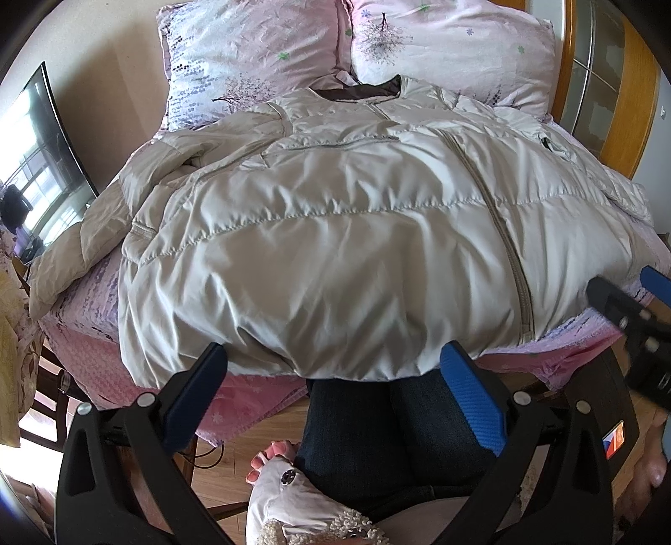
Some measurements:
Behind the point at x=305, y=354, at a greater camera distance, sits the point at x=401, y=456, by 13.7 centimeters.
Behind the point at x=307, y=349, at a greater camera distance, sits the point at x=142, y=260, by 3.4 centimeters.
Behind the point at x=206, y=391, at a greater camera distance, sits the point at x=255, y=101, by 34.3 centimeters.
As the crow flies, the point at x=255, y=101 to the point at x=305, y=354 is 52.5 centimeters.
The z-distance from the camera to the point at x=496, y=206 is 13.9 centimeters.
